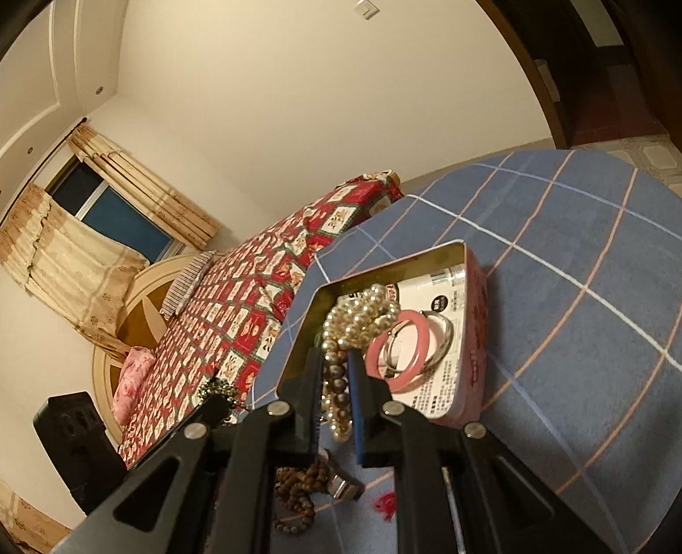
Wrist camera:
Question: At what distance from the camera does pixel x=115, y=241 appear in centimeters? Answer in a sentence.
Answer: From the viewpoint of this photo, pixel x=115, y=241 is 166.5 cm away.

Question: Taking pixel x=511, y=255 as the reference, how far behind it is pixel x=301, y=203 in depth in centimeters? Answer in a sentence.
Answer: Pixel x=301, y=203 sits deeper in the scene than pixel x=511, y=255, by 192.6 cm.

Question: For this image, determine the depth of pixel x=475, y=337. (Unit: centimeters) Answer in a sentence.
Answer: In this image, the depth of pixel x=475, y=337 is roughly 16.8 cm.

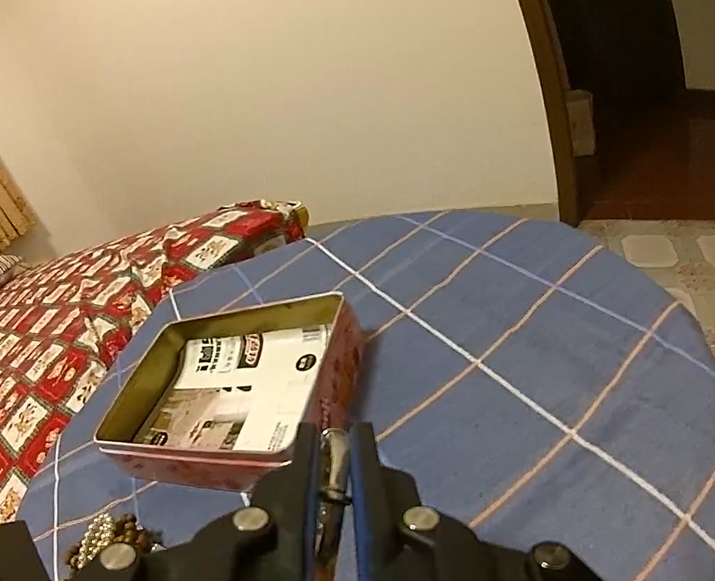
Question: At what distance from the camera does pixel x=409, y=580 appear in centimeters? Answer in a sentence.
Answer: From the viewpoint of this photo, pixel x=409, y=580 is 6.4 cm away.

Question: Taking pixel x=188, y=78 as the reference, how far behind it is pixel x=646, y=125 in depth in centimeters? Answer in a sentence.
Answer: Pixel x=646, y=125 sits deeper in the scene than pixel x=188, y=78, by 52.7 cm.

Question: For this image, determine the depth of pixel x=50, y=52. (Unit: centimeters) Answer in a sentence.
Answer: In this image, the depth of pixel x=50, y=52 is roughly 155.5 cm.

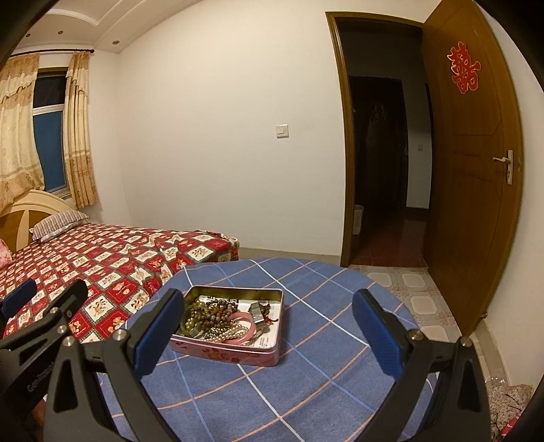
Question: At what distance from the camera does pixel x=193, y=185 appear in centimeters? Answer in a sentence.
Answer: From the viewpoint of this photo, pixel x=193, y=185 is 174.5 cm away.

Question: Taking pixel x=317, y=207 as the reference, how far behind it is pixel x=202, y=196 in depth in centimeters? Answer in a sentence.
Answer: Pixel x=202, y=196 sits deeper in the scene than pixel x=317, y=207, by 25.8 cm.

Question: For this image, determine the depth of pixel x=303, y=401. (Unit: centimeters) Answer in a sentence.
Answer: In this image, the depth of pixel x=303, y=401 is roughly 21.0 cm.

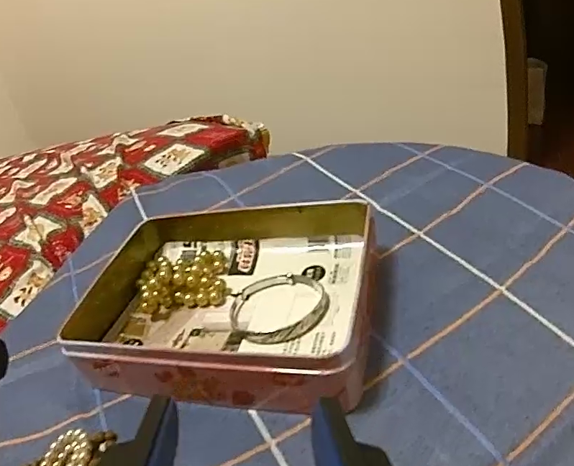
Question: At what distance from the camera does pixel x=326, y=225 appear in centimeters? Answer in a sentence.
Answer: From the viewpoint of this photo, pixel x=326, y=225 is 34.3 cm away.

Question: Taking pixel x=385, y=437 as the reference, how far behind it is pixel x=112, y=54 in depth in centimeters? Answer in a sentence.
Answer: Pixel x=112, y=54 sits deeper in the scene than pixel x=385, y=437, by 149.0 cm.

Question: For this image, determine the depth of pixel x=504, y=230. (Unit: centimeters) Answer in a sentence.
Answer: In this image, the depth of pixel x=504, y=230 is roughly 32.3 cm.

